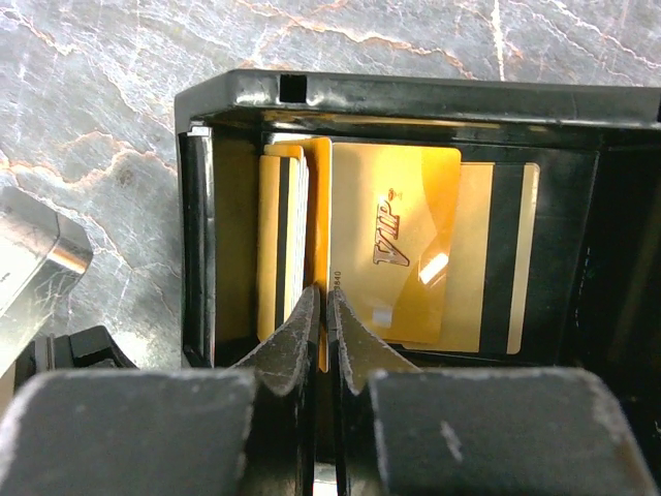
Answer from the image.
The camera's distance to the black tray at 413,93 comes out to 11.5 centimeters.
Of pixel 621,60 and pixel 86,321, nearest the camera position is pixel 621,60.
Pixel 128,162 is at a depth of 19.3 centimeters.
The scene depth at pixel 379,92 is 11.6 centimeters.
